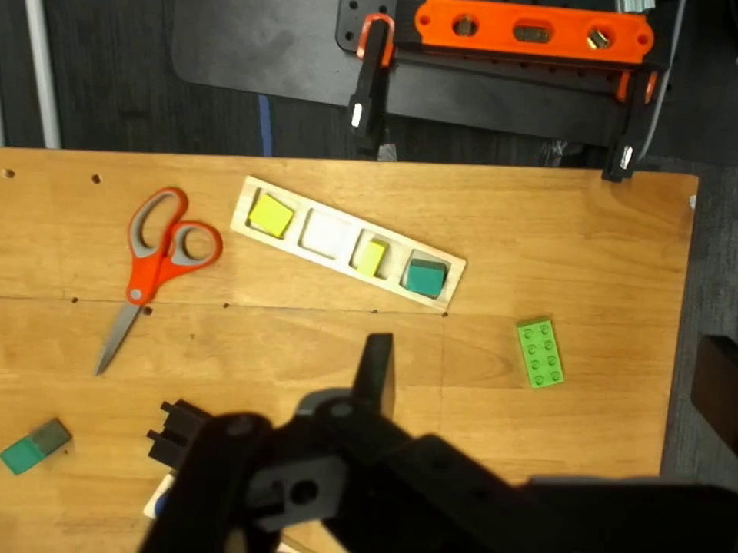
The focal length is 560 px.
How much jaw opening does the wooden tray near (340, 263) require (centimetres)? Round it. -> 5 cm
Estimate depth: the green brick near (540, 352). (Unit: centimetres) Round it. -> 54 cm
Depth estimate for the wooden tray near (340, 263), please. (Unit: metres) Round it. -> 0.53 m
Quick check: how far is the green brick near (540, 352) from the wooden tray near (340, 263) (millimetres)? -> 206 mm
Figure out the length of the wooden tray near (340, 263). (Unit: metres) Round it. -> 0.22 m
